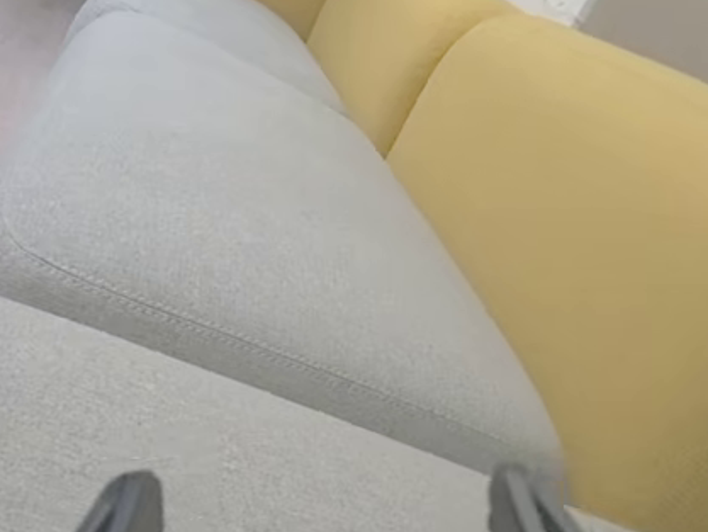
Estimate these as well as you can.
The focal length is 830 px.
In camera coordinates, the point at x=148, y=296 has a depth of 60 cm.
Taking the point at x=379, y=427 as the reference, the point at x=160, y=21 is farther away by 85 cm.
Measured from the camera, the point at x=569, y=60 is 126 cm away.
